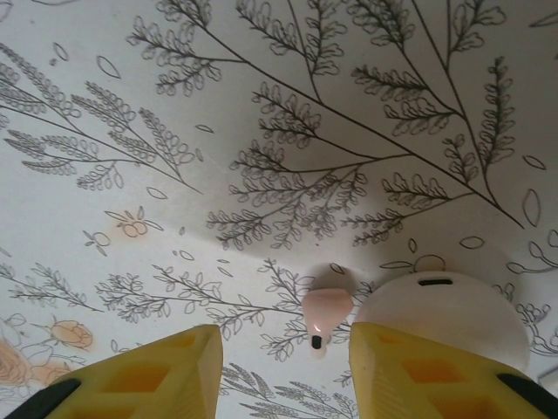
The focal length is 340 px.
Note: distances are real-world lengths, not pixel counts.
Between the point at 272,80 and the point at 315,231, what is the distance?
45 mm

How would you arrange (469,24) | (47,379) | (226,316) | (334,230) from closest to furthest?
(469,24)
(334,230)
(226,316)
(47,379)

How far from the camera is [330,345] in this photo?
124 millimetres

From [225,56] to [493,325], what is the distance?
0.322 ft

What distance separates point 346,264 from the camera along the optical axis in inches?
4.22

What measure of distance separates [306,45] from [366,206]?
0.148 ft

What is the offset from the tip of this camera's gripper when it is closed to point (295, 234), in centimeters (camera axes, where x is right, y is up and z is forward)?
(0.3, 2.8, 1.1)

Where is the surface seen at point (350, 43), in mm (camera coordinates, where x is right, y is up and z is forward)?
(16, 38, 78)

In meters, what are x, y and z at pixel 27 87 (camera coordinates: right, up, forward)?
(-0.072, 0.034, 0.095)

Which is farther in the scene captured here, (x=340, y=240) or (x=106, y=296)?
(x=106, y=296)

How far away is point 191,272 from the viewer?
0.388 feet

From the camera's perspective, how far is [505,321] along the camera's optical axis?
9.0 centimetres

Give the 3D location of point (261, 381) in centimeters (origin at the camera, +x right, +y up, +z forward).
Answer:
(-0.8, -7.1, 14.0)

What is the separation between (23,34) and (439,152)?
0.370 feet

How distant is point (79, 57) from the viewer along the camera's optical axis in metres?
0.09

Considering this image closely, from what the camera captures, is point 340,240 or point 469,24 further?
point 340,240

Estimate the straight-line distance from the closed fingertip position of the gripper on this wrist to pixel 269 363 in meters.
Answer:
0.05

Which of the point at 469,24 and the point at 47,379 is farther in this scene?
the point at 47,379

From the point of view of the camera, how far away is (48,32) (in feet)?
0.29

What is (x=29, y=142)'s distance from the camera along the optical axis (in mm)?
103

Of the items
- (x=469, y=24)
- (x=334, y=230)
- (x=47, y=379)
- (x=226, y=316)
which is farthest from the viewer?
(x=47, y=379)

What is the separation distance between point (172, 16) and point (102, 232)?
0.07 m

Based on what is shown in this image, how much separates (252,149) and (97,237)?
0.216 feet

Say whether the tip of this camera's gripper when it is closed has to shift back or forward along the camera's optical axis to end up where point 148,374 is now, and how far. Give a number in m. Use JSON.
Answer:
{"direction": "back", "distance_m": 0.022}

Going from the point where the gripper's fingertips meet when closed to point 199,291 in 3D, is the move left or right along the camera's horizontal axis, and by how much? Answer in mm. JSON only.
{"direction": "left", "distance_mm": 31}

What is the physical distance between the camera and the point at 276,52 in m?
0.08

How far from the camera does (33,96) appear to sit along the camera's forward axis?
9.6 centimetres
